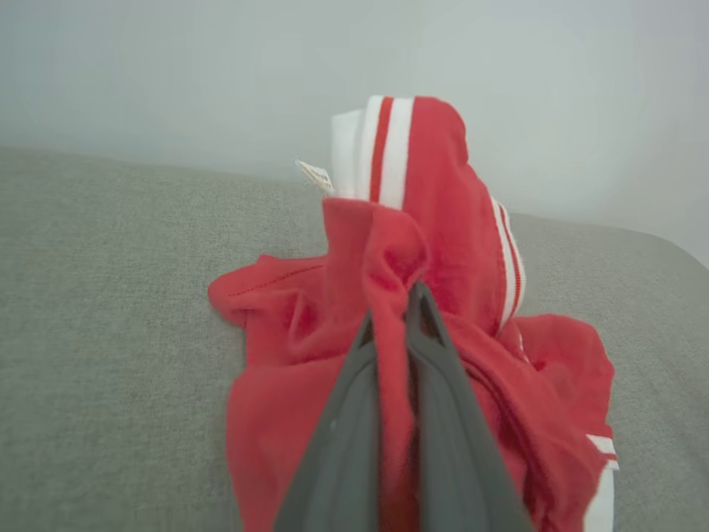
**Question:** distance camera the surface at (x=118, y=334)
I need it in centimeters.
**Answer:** Around 17cm.

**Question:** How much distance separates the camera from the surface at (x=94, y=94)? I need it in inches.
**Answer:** Approximately 14in.

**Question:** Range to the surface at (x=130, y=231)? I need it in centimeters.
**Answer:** Close to 22cm.

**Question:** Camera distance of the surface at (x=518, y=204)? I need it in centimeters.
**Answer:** About 57cm from the camera.

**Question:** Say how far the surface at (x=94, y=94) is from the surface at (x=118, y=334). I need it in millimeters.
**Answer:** Around 313mm.

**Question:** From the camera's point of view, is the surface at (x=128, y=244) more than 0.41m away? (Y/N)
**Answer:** N

